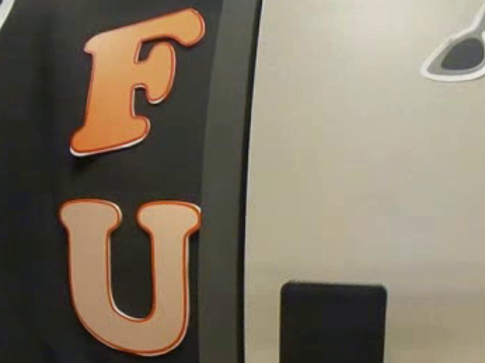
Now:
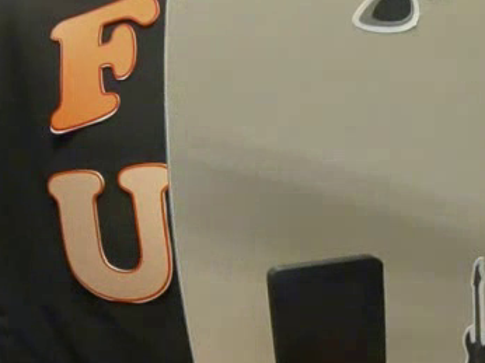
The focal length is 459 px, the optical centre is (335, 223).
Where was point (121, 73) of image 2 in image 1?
[155, 96]
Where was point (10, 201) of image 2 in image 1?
[18, 222]
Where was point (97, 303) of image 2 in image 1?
[99, 348]
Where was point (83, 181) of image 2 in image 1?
[99, 213]
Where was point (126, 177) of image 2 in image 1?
[147, 214]
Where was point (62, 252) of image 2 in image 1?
[67, 288]
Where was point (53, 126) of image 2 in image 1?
[74, 147]
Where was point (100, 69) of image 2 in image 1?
[132, 89]
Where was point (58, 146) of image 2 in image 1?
[77, 170]
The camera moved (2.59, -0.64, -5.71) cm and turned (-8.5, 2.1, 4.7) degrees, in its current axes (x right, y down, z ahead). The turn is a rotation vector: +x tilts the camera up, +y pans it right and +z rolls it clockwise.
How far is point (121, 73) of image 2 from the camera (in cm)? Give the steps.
In image 1: (155, 96)
Lens distortion: too large to triangulate
Depth by eye: about 67.8 cm
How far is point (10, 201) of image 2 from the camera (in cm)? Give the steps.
In image 1: (18, 222)
Lens distortion: too large to triangulate
Depth by eye: about 69.8 cm
